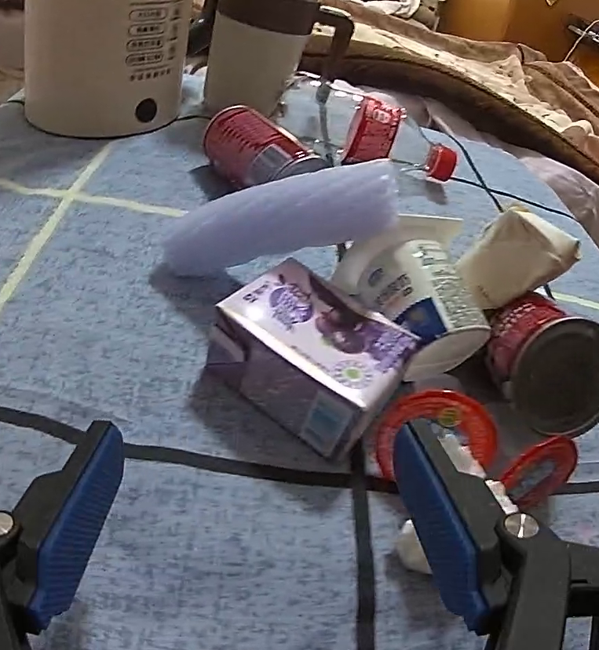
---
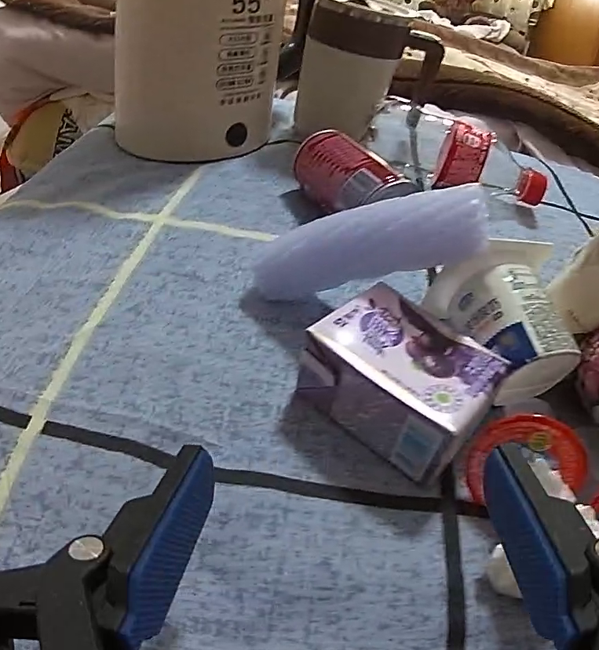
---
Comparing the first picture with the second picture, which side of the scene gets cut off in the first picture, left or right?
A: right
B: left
B
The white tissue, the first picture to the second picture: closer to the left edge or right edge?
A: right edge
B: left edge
A
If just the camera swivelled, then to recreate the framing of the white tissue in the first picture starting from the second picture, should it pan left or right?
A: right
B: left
A
